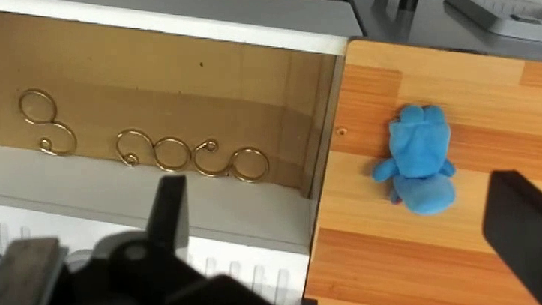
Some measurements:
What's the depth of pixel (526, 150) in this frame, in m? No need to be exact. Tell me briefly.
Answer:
From the lens, pixel (526, 150) is about 0.36 meters away.
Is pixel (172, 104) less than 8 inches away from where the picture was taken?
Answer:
No.
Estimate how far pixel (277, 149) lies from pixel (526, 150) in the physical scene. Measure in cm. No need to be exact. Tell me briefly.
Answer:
The vector from pixel (526, 150) to pixel (277, 149) has a length of 21 centimeters.
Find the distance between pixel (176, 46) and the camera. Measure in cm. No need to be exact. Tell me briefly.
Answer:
Pixel (176, 46) sits 47 centimeters from the camera.
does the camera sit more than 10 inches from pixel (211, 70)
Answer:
Yes.
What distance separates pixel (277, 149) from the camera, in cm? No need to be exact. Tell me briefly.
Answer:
Pixel (277, 149) sits 51 centimeters from the camera.
